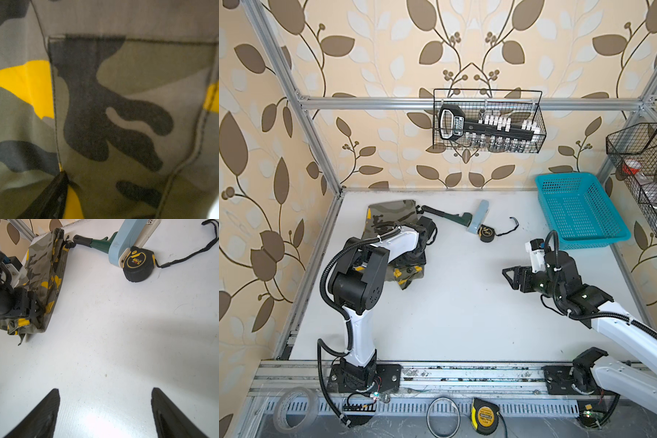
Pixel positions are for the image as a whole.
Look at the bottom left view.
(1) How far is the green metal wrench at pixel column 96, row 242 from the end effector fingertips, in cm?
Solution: 37.5 cm
